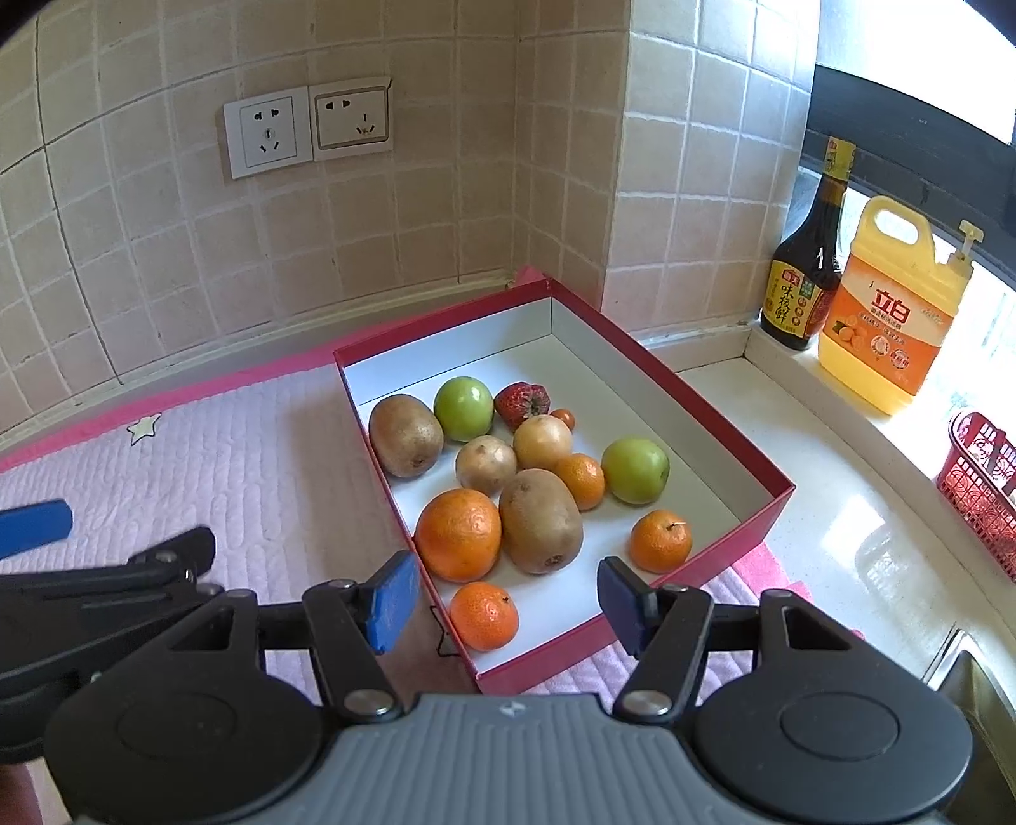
the green fruit @ 636,468 how wide
Roughly 4.7 cm.
the brownish fruit @ 541,522 how wide
Roughly 4.8 cm.
what is distance of the red box @ 538,333 to the camera
Roughly 48.0 cm.
Which would the camera see as farther away: the brownish fruit @ 541,522 or the yellow detergent jug @ 894,308?
The yellow detergent jug.
How far into the scene is the green fruit @ 636,468, counting from the camera?
Roughly 31.3 cm.
